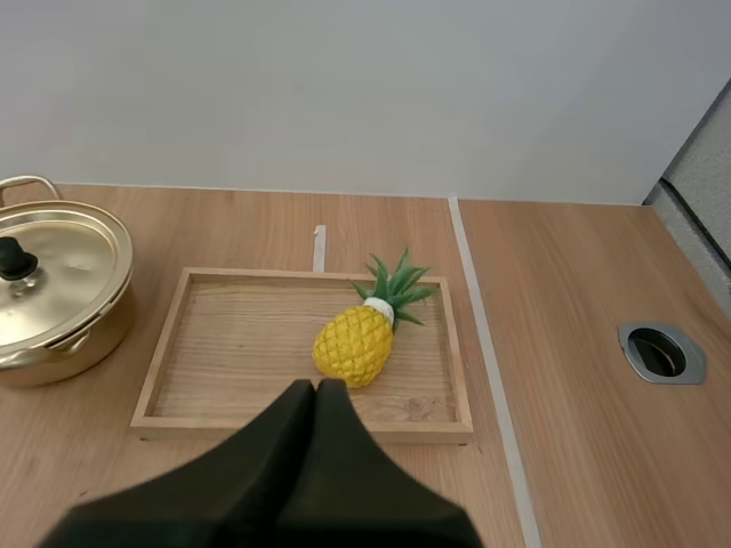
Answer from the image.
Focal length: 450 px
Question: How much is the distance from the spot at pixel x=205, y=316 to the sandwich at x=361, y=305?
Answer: There isn't a sandwich in this view.

